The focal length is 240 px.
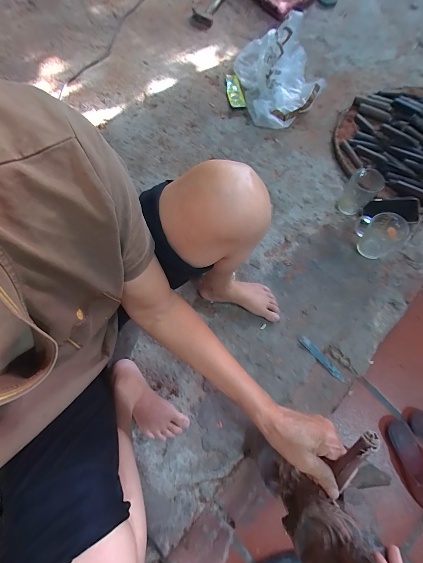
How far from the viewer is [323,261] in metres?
0.676

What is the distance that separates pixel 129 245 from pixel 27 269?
0.301ft

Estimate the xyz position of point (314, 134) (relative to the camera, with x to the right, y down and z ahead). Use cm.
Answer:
(34.8, -49.4, 82.1)

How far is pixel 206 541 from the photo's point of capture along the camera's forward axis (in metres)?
0.512

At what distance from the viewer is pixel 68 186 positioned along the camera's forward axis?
169 mm

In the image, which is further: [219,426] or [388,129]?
[388,129]

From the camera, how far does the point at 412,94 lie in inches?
30.98

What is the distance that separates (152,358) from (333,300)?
49.9cm

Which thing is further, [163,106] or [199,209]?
[163,106]

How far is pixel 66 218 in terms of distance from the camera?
0.179 meters

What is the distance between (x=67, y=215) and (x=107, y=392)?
348 mm

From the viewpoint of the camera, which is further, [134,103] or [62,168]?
[134,103]

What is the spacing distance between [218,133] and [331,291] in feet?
2.018

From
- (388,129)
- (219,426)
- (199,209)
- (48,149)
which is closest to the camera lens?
(48,149)

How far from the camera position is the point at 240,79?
2.697 feet

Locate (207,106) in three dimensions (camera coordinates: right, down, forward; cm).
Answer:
(-1.3, -58.2, 81.3)

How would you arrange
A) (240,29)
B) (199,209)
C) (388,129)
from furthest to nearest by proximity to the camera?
1. (240,29)
2. (388,129)
3. (199,209)

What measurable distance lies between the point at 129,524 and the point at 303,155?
954 mm

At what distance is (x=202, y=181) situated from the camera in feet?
0.815

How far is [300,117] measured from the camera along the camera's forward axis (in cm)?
79.5

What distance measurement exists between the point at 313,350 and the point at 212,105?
826 millimetres

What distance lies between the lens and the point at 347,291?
0.643m

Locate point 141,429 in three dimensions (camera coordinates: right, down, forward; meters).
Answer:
(-0.163, 0.346, 0.563)
